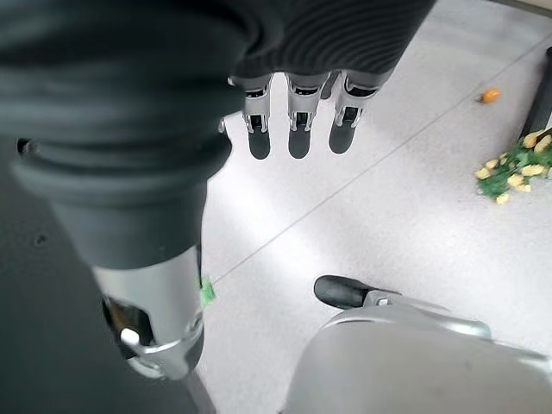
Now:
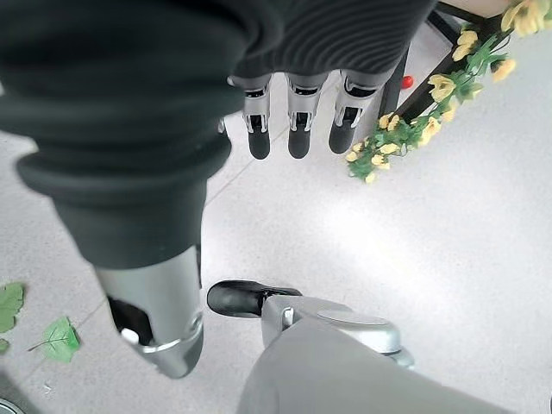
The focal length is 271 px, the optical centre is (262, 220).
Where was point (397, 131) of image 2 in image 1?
[546, 152]
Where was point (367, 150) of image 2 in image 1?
[504, 169]
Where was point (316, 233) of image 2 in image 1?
[428, 247]
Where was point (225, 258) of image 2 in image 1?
[332, 254]
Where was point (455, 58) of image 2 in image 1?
out of view
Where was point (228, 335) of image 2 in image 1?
[326, 323]
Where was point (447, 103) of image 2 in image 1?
out of view
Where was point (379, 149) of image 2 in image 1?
[520, 169]
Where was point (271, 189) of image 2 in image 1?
[386, 197]
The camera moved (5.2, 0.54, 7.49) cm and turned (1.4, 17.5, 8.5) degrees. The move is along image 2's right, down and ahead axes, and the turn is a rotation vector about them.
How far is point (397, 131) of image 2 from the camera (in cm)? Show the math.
Same point in image 1: (546, 152)
Lens distortion: small
Without the rotation = (546, 152) rotated by (-1.4, -17.5, -8.5) degrees = (401, 145)
Shift in y = 145 - 131 = 14 px
Pixels from centre = 145 - 220 = -75 px
Depth = (focal length * move down - pixels from centre * move ahead) / shift = (271 * 0.54 - (-75) * 7.49) / 14 = (146.34 - (-561.75)) / 14 = 708.09 / 14 = 50.6 cm
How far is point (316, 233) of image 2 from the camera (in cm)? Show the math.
Same point in image 1: (428, 247)
Lens distortion: small
Without the rotation = (428, 247) rotated by (-1.4, -17.5, -8.5) degrees = (332, 234)
Shift in x = 332 - 316 = 16 px
Pixels from centre = 332 - 262 = 70 px
Depth = (focal length * move right - pixels from centre * move ahead) / shift = (271 * 5.2 - 70 * 7.49) / 16 = (1409.2 - 524.3) / 16 = 884.9 / 16 = 55.3 cm
